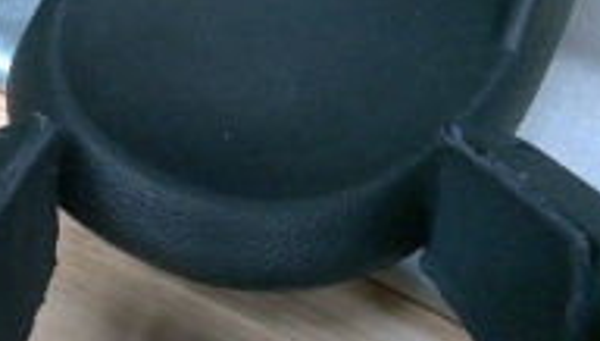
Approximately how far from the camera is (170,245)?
0.090m

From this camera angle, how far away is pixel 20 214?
7.4 cm

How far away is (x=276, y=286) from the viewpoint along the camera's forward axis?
92 mm

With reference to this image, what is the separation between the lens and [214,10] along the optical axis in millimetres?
129

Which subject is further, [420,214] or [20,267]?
[420,214]

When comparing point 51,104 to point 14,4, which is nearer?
point 51,104

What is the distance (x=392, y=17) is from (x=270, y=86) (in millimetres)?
31

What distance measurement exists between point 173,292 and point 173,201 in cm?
4.4

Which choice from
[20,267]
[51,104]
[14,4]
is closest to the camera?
[20,267]

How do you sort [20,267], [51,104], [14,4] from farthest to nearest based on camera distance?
[14,4]
[51,104]
[20,267]

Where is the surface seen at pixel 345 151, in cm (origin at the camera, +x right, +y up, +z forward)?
(0.6, 0.3, 10.3)

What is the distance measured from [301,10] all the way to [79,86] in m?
0.050

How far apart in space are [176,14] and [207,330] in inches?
2.33

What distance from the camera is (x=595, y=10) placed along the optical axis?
19.3cm

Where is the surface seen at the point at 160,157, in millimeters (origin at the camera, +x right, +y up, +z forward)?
(-20, 2, 96)

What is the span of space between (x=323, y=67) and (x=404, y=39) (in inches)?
0.65

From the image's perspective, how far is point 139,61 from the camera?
112 mm

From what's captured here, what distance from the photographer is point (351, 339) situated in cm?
13.1

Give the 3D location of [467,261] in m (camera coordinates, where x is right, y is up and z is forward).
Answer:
(0.020, -0.011, 0.090)

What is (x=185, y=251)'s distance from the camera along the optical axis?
0.090 meters

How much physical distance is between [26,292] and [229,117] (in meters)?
0.043

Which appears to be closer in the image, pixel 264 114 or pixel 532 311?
pixel 532 311

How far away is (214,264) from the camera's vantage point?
0.090m
